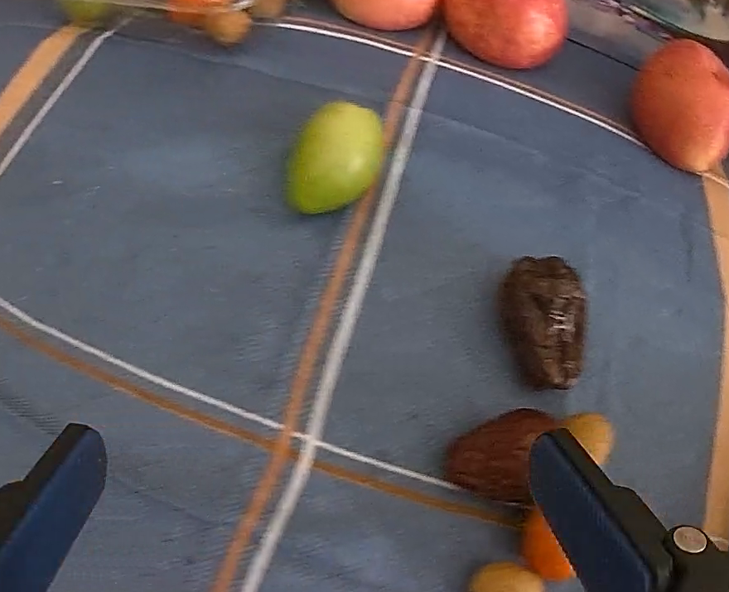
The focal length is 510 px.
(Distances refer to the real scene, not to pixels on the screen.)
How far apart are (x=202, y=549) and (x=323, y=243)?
13.5 centimetres

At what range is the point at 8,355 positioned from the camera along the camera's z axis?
17.7 cm

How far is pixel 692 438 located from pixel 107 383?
262mm

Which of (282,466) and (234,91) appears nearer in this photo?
(282,466)

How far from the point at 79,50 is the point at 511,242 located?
27.7 centimetres

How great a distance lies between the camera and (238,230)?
21.6 centimetres

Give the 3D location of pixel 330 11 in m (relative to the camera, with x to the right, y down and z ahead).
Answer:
(-0.018, -0.182, 0.288)

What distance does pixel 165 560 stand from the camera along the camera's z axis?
15.7 cm

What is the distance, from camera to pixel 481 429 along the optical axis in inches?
6.99

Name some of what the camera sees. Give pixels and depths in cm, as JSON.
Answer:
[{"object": "desk", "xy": [56, 235], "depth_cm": 20.3}]

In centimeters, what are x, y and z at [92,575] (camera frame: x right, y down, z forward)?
(-9.8, 10.6, 14.9)

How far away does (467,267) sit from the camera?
0.223 metres

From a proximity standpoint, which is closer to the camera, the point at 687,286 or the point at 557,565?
the point at 557,565

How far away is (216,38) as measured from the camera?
25.5 cm

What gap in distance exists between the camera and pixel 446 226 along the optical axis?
0.754ft

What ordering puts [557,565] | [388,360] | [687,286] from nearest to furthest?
[557,565] < [388,360] < [687,286]

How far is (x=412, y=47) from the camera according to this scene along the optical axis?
28.1 centimetres

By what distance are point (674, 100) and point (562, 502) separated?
0.252 metres
